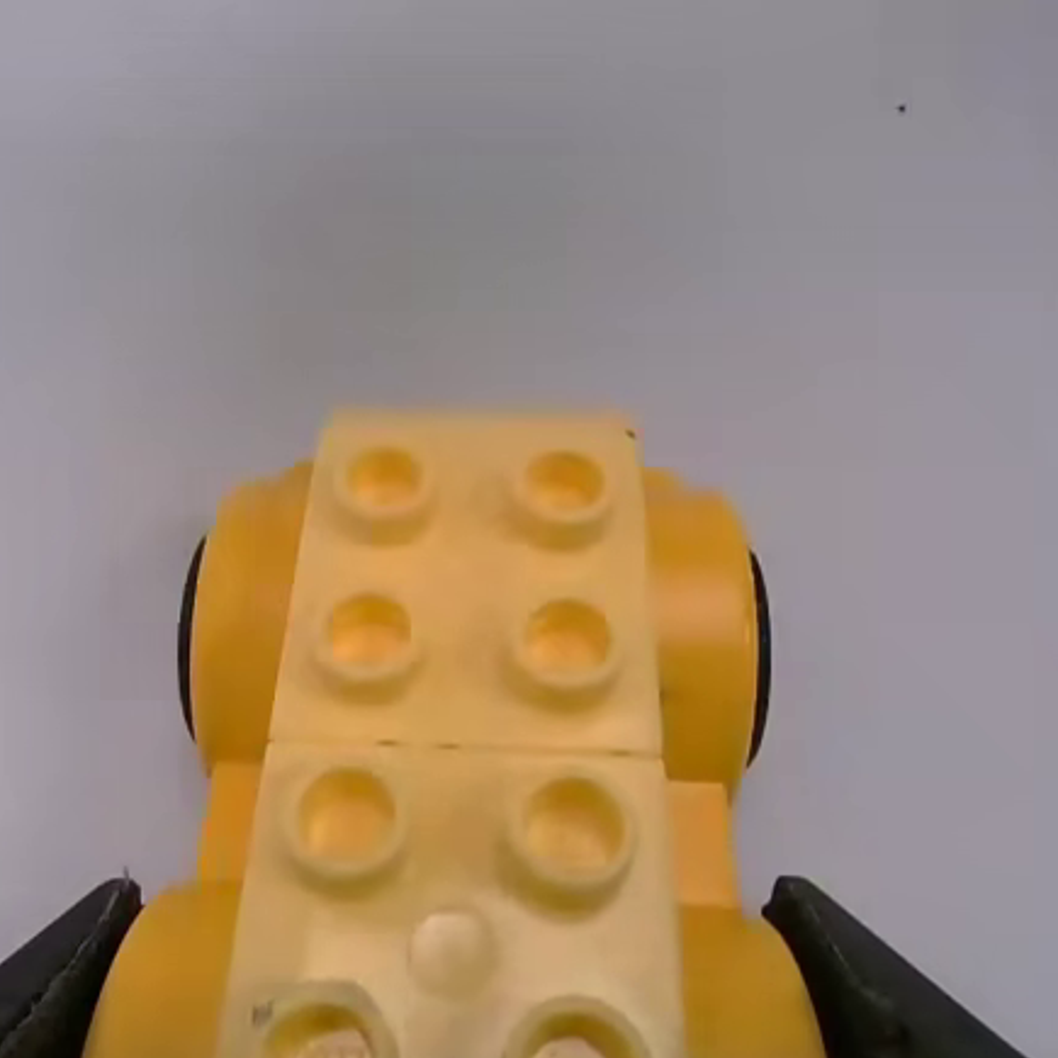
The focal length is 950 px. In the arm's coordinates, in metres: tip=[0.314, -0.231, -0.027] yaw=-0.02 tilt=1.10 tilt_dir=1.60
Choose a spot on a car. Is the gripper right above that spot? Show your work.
Car: at (293, 584)
Going straight down, the gripper lands at: (436, 937)
Error right in the image ≈ -0.012 m
Error up in the image ≈ 0.026 m
Image right, in the arm's axes = (cos(yaw), sin(yaw)) = (cos(-0.02), sin(-0.02)) = (1.000, -0.020)
Image up, in the arm's axes = (-sin(yaw), cos(yaw)) = (0.020, 1.000)
Move = error right × image right + error up × image up = -0.012 × (1.000, -0.020) + 0.026 × (0.020, 1.000) = (-0.011, 0.026) m
New position = tip + move = (0.314, -0.231) + (-0.011, 0.026) = (0.303, -0.205) m
Length of the move = √((-0.011)² + 0.026²) = 0.028 m
Lined up (within 0.02 m)? 0.028 ≥ 0.02, so no
